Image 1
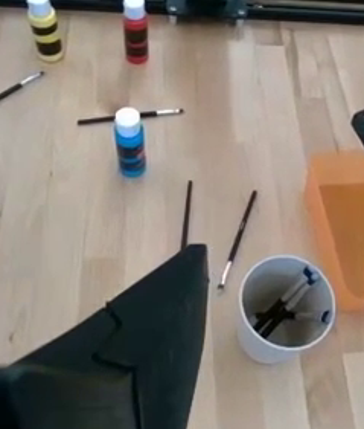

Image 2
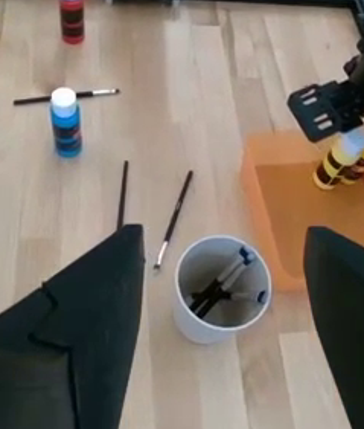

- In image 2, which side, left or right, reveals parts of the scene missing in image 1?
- right
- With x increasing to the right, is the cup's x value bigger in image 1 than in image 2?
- yes
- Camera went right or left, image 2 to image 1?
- left
